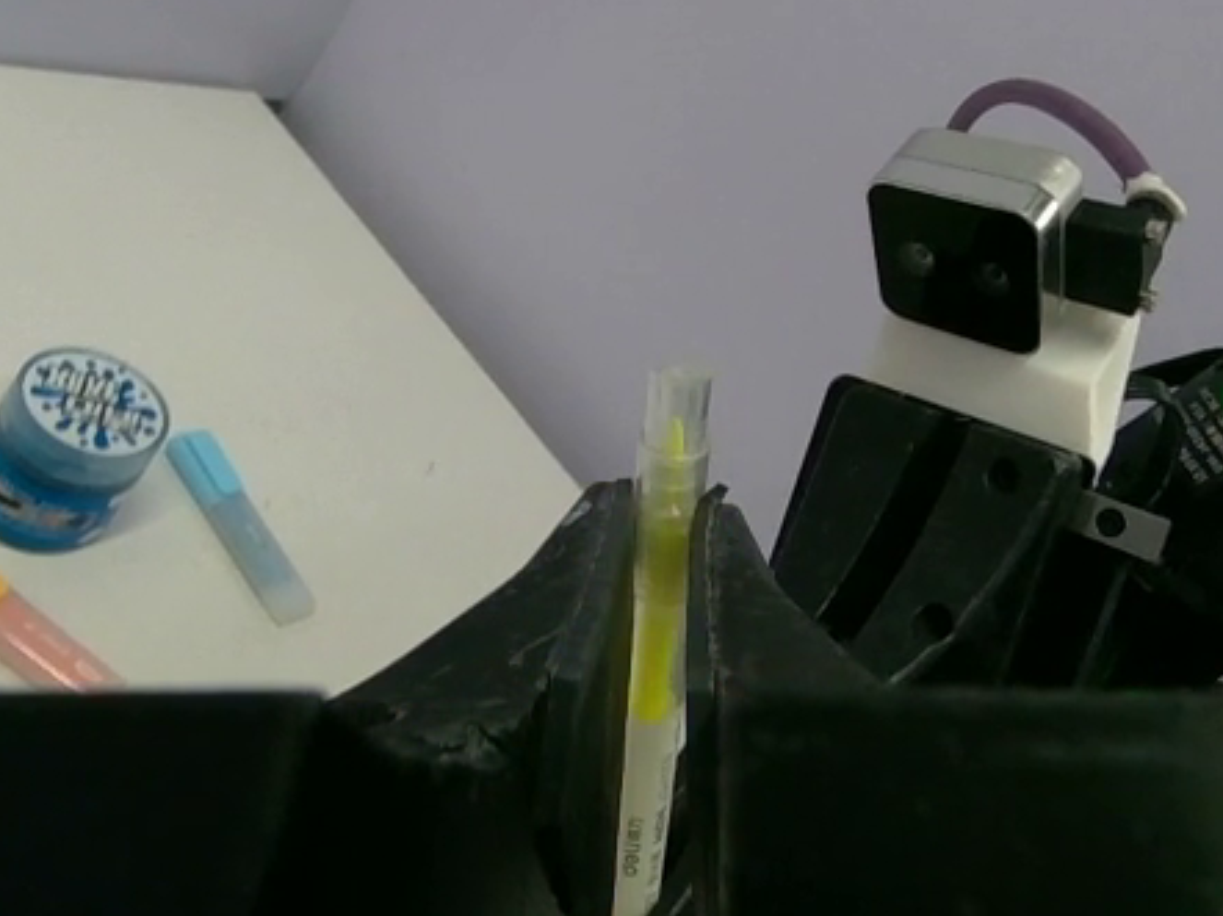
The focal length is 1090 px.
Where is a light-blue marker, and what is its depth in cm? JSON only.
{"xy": [244, 521], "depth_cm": 55.6}
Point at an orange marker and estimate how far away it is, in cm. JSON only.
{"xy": [1, 604], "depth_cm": 43.9}
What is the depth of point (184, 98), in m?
0.796
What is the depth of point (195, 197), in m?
0.726
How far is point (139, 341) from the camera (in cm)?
60.5
